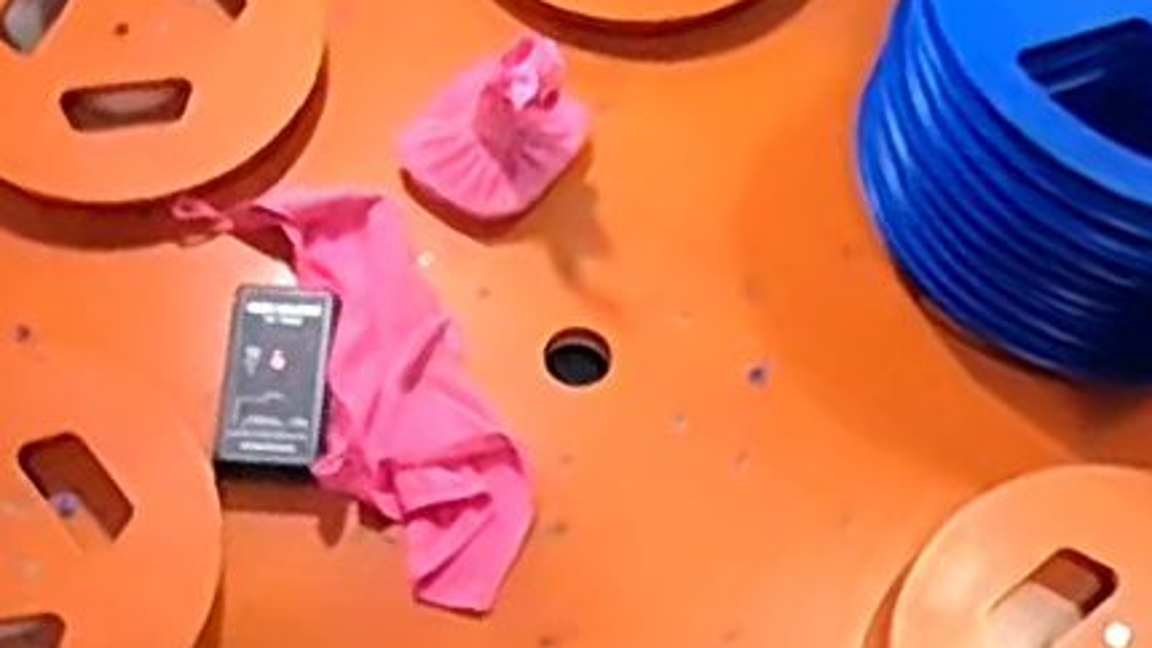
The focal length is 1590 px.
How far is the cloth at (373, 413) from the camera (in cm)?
103.4
